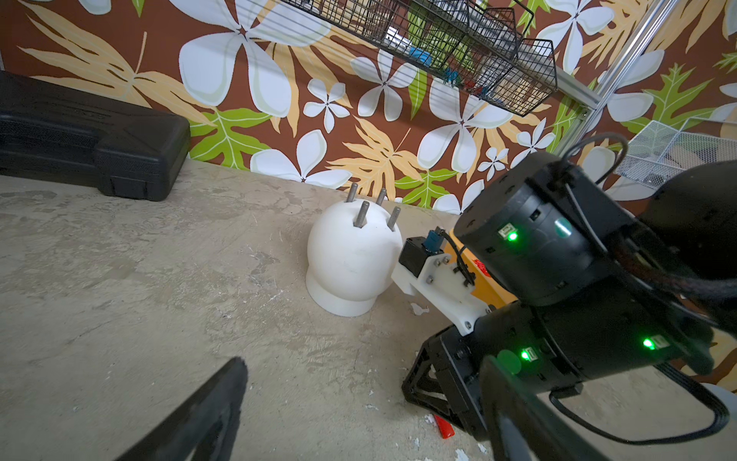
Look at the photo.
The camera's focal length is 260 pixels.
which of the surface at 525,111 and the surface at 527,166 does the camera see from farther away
The more distant is the surface at 525,111.
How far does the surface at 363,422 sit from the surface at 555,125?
About 87.4 centimeters, straight-line.
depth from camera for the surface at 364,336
Approximately 30.3 centimeters.
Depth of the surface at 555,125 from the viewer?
74.6 centimeters.
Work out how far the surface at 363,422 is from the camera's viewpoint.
Roughly 22.9 centimeters from the viewpoint.
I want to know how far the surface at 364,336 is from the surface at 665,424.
I get 45.2 centimeters.
